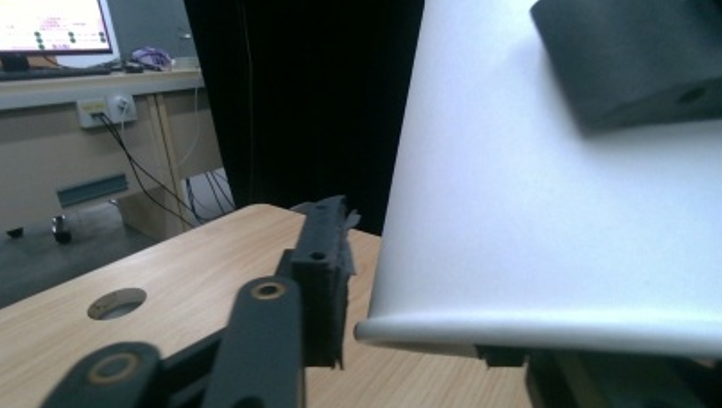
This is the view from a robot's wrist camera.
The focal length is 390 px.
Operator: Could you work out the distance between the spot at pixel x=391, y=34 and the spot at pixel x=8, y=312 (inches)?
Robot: 35.8 inches
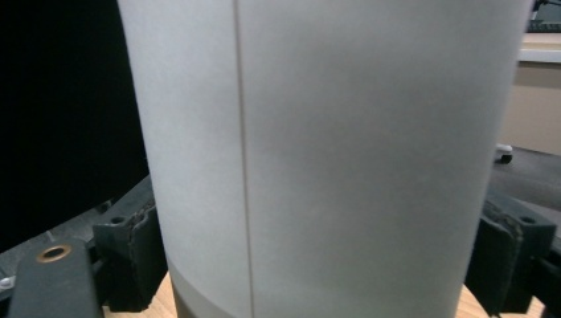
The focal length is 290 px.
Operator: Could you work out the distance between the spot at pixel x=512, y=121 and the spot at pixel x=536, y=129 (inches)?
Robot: 3.3 inches
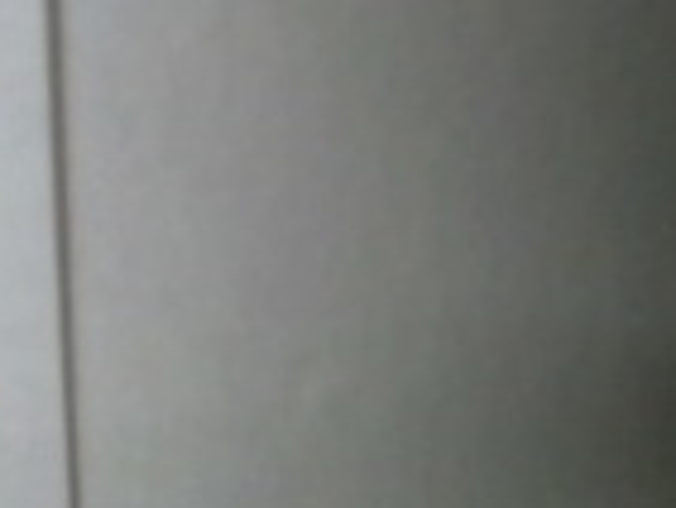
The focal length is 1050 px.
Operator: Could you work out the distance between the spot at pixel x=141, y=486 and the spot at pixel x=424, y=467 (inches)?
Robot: 0.6 inches
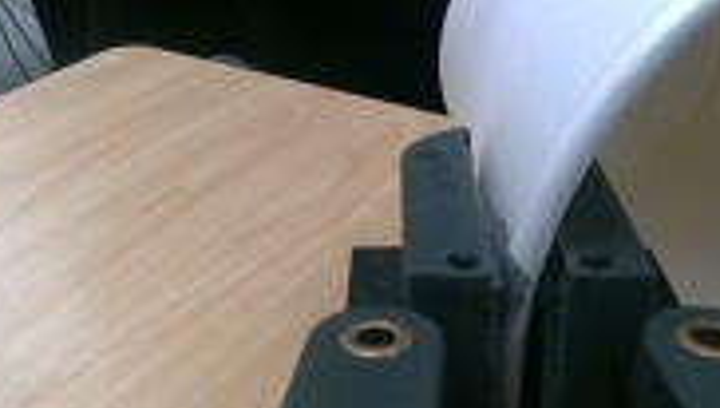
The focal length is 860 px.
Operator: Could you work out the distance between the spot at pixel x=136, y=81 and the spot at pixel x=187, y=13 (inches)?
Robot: 34.0 inches
